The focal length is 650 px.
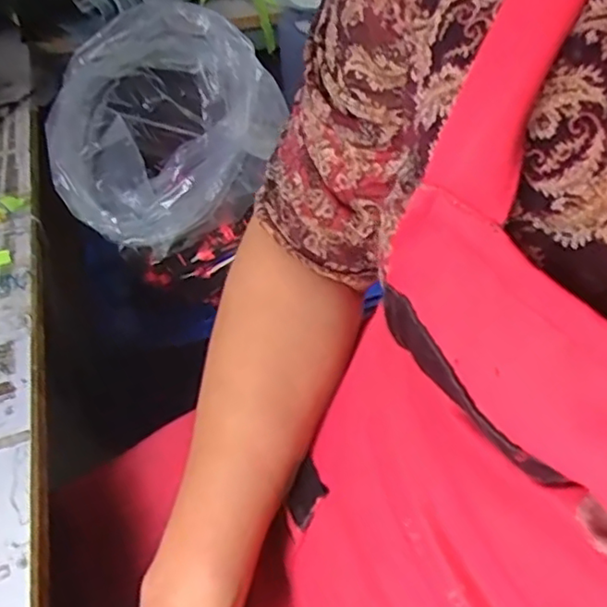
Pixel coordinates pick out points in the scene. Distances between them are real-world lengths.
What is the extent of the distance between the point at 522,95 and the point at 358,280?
0.672 ft

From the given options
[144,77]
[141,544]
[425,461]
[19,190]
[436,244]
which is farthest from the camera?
[144,77]

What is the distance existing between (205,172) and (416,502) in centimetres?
45.3

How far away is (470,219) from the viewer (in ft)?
0.638

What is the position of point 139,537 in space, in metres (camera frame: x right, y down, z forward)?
(-0.115, 0.164, 0.455)

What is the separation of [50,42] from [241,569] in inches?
40.15

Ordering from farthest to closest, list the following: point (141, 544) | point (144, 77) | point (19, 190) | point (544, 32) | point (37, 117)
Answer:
point (37, 117)
point (144, 77)
point (19, 190)
point (141, 544)
point (544, 32)

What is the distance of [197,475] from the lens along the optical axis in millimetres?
347

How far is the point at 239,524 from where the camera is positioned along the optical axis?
0.327m

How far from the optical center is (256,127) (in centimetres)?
67.5

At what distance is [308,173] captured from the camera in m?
0.324

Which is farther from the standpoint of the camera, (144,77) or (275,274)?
(144,77)

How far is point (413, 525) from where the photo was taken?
0.855 feet

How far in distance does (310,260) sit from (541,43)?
205 millimetres

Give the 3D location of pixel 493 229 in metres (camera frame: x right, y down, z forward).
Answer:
(0.055, -0.021, 0.186)

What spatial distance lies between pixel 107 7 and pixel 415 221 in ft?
3.425

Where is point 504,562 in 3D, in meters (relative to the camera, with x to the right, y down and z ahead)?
(0.071, 0.091, 0.228)

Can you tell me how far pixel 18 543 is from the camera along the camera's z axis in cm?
36.8

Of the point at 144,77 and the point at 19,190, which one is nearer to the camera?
the point at 19,190

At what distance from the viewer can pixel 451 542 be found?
0.244 m

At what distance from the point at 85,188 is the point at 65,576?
1.352 feet

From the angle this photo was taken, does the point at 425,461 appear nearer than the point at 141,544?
Yes

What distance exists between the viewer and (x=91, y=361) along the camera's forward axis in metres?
0.754
